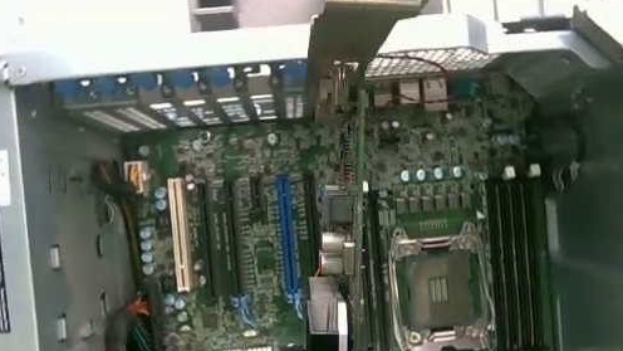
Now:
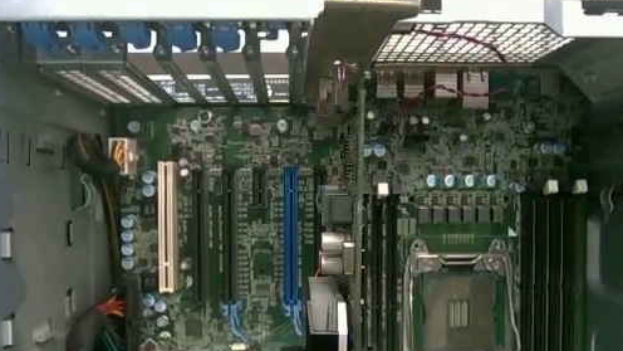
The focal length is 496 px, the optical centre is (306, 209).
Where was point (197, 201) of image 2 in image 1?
[204, 210]
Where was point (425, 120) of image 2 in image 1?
[395, 124]
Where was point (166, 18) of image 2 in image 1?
[171, 68]
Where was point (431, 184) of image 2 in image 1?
[405, 178]
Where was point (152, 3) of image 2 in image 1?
[159, 57]
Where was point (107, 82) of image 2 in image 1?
[121, 117]
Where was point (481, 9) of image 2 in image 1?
[418, 40]
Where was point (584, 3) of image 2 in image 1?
[504, 25]
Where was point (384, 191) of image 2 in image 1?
[366, 188]
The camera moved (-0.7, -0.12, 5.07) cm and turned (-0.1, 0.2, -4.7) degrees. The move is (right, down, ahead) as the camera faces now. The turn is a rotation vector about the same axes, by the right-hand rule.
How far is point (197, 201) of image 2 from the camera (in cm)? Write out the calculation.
Match in image 1: (204, 210)
Lens distortion: small
Corrected for the turn = (204, 210) rotated by (0.1, -0.2, 4.7) degrees = (202, 201)
Shift in x = 202 − 197 = 5 px, too small to triangulate
Depth by eye ≈ 33.4 cm
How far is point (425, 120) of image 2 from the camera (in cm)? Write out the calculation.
Match in image 1: (395, 124)
Lens distortion: small
Corrected for the turn = (395, 124) rotated by (0.1, -0.2, 4.7) degrees = (400, 131)
Shift in x = 400 − 425 = -25 px
Pixels from centre = 400 − 306 = 94 px
Depth = (focal length × move right − pixels from centre × move ahead) ÷ shift = (496 × (-0.7) − 94 × 5.07) ÷ (-25) = (-347.2 − 476.58) ÷ (-25) = -823.78 ÷ (-25) = 33.0 cm
